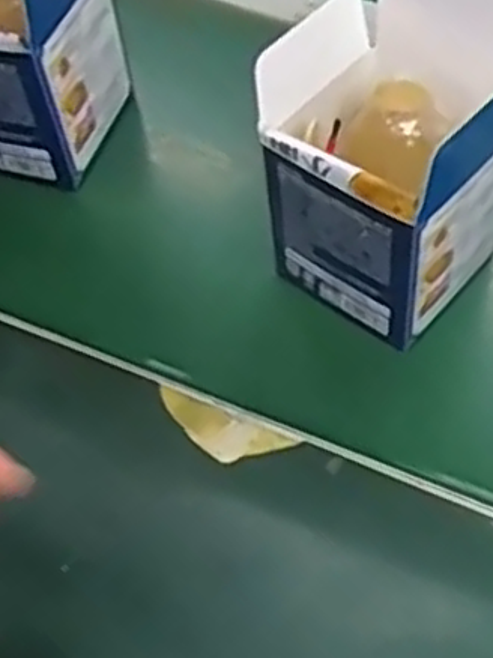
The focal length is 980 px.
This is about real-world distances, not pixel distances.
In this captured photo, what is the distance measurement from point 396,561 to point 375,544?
12mm

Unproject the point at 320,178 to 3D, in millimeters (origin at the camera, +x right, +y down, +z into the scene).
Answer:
(32, -64, 418)

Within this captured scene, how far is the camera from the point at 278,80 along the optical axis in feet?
1.388

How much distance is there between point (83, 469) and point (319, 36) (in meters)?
0.214

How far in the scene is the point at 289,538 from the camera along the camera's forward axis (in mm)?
424

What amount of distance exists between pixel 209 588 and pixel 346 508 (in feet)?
0.220

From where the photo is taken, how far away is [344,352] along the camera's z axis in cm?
56.4

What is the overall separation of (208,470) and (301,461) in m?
0.041

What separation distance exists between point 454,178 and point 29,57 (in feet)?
0.683

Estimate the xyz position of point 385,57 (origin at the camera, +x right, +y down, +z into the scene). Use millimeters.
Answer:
(65, -126, 456)

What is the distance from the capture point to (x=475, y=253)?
0.465 metres

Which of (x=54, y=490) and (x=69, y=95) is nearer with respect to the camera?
(x=54, y=490)

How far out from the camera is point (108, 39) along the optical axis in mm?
537

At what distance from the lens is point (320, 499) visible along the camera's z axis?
1.399ft

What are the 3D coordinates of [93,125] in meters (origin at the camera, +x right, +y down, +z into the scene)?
(-0.080, -0.109, 0.543)

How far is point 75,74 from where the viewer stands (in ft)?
1.684

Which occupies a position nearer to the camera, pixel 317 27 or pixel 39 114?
pixel 317 27

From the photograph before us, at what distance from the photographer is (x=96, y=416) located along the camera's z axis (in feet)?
1.443

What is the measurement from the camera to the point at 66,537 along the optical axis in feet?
1.390

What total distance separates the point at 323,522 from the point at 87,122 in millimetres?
254

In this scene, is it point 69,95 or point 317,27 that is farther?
point 69,95
